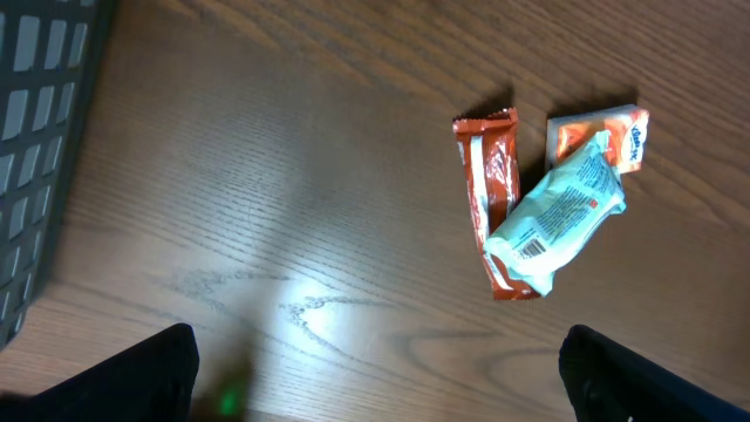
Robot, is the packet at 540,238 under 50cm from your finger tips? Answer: yes
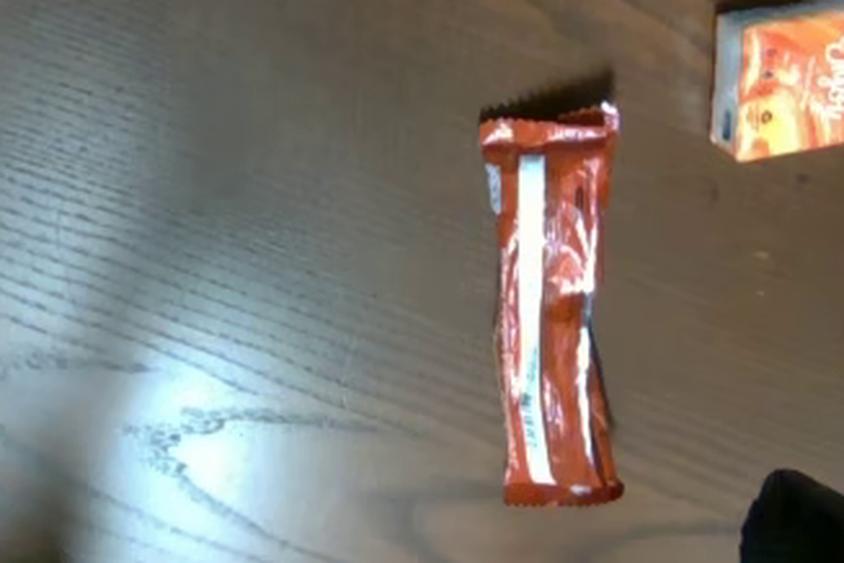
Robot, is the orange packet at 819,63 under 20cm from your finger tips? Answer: no
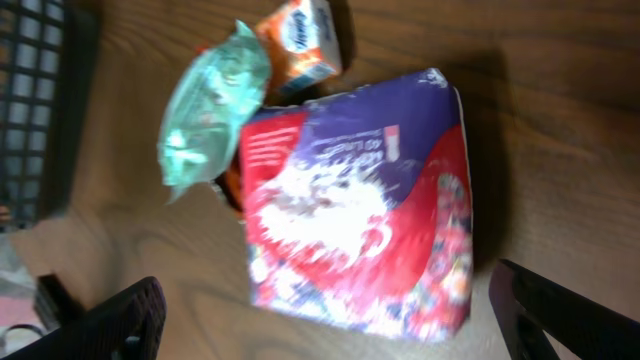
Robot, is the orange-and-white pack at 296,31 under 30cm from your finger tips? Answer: yes
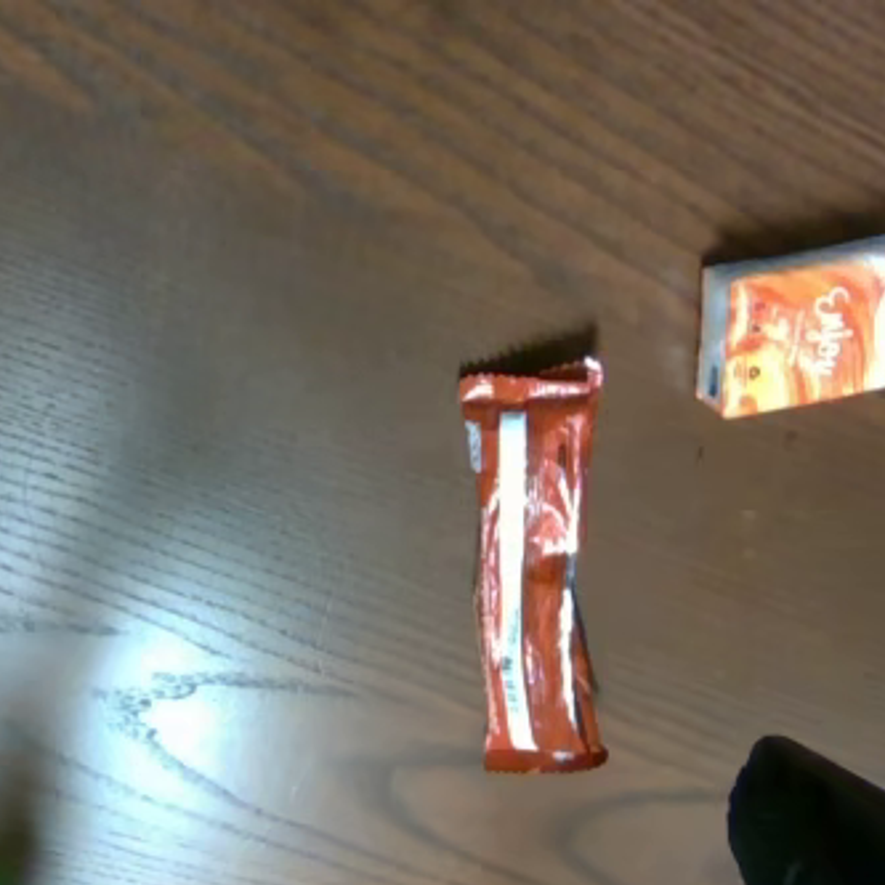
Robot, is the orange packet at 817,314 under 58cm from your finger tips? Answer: yes
